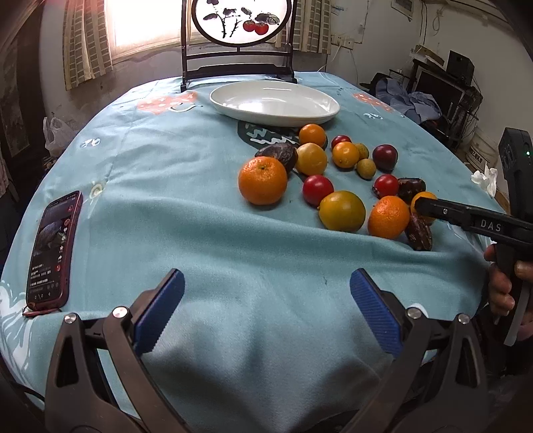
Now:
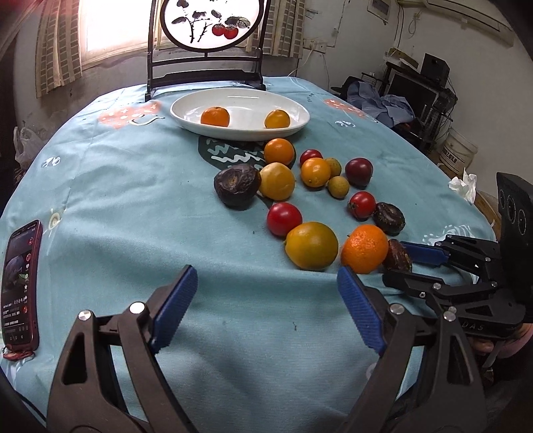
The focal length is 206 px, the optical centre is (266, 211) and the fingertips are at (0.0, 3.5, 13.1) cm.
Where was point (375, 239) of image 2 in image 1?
[398, 206]
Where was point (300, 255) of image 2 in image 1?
[332, 218]
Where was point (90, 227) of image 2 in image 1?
[136, 193]
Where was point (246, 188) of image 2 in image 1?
[285, 162]
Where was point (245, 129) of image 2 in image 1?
[281, 115]
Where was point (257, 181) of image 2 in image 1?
[294, 157]
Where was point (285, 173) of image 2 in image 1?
[319, 151]
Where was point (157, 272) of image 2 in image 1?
[202, 228]
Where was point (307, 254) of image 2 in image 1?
[338, 217]
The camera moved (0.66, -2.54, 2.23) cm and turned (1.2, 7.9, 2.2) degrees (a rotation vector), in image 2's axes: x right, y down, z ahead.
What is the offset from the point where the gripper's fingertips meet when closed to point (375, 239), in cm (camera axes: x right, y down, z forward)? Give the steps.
Match in image 1: (398, 206)
Lens distortion: too large to triangulate
Depth: about 14.4 cm
Right of the camera: about 8.5 cm
Down from the camera: about 2.2 cm
Offset = (right, down, depth) - fingertips = (8.5, 2.2, 14.4) - (0.0, 3.5, 13.1) = (8.5, -1.3, 1.3) cm
Would the fingertips close on that exact spot? no
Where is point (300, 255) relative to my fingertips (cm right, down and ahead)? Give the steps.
Match in image 1: (332, 218)
Lens distortion: small
With the camera's turn undone = (332, 218) rotated by (-1.2, -7.9, -2.2) degrees = (302, 220)
Parallax in y = 220 - 255 = -35 px
Pixels from centre = 220 - 211 = 9 px
Depth = (focal length * move down - pixels from centre * move ahead) / parallax = (206 * (-2.54) - 9 * 2.23) / (-35) = (-523.24 - 20.07) / (-35) = -543.31 / (-35) = 15.5 cm
Right of the camera = (x - centre x) * depth / focal length = (300 - 266) * 15.5 / 206 = 2.6 cm
Down from the camera = (y - centre y) * depth / focal length = (255 - 211) * 15.5 / 206 = 3.3 cm
Offset = (right, down, depth) - fingertips = (2.6, 3.3, 15.5) - (0.0, 3.5, 13.1) = (2.6, -0.2, 2.4) cm
Would the fingertips close on that exact spot? no
